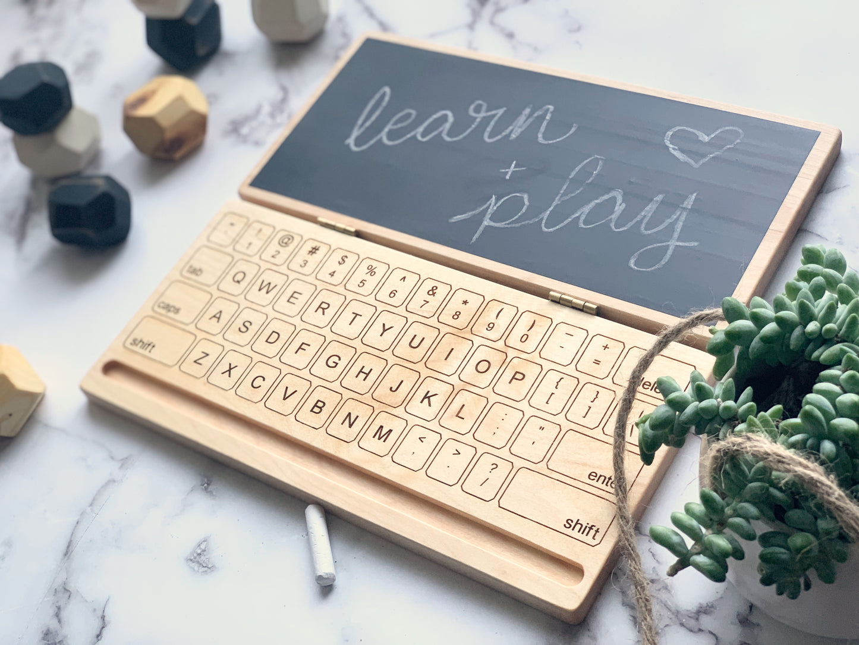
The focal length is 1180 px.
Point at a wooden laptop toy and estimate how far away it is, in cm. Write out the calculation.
Location: (464, 298)
Edge pixels: (154, 428), (840, 138)
Span in the image = √((840 − 154)² + (428 − 138)²) = 745 px
Physical span ≈ 34.6 cm
Depth = focal length × physical span / span in the image = 1180 × 34.6 / 745 = 54.8 cm
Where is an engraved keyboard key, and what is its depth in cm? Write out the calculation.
Location: (557, 507)
Edge pixels: (507, 487), (608, 526)
Span in the image = √((608 − 507)² + (526 − 487)²) = 108 px
Physical span ≈ 4.5 cm
Depth = focal length × physical span / span in the image = 1180 × 4.5 / 108 = 49.2 cm
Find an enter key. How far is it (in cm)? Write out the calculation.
Location: (590, 461)
Edge pixels: (555, 451), (637, 475)
Span in the image = √((637 − 555)² + (475 − 451)²) = 85 px
Physical span ≈ 3.6 cm
Depth = focal length × physical span / span in the image = 1180 × 3.6 / 85 = 50.0 cm
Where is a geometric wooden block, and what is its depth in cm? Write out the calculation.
Location: (61, 146)
Edge pixels: (21, 162), (98, 130)
Span in the image = √((98 − 21)² + (162 − 130)²) = 83 px
Physical span ≈ 4.8 cm
Depth = focal length × physical span / span in the image = 1180 × 4.8 / 83 = 68.2 cm
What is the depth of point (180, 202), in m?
0.656
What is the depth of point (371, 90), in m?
0.637
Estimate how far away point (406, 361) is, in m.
0.535
